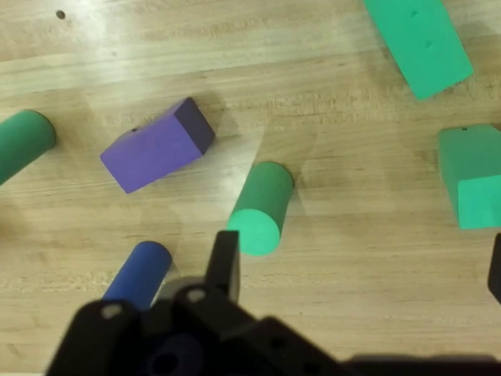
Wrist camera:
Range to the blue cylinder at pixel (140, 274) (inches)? 15.9 in.
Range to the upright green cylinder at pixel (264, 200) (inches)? 12.8 in.
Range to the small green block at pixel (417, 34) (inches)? 10.8 in.
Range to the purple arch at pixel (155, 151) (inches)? 13.3 in.
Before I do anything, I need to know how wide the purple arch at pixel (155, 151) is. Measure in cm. 3.9 cm.
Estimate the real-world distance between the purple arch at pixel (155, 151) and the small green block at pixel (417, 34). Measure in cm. 19.5 cm.
